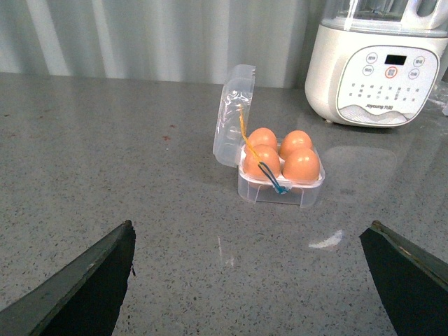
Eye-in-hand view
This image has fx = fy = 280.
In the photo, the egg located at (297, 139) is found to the right of the gripper.
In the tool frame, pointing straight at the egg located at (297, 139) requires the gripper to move down.
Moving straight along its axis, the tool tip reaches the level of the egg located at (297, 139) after 24.5 cm.
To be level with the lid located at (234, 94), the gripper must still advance 23.9 cm.
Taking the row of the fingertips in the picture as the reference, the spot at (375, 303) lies below it.
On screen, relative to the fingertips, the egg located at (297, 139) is higher.
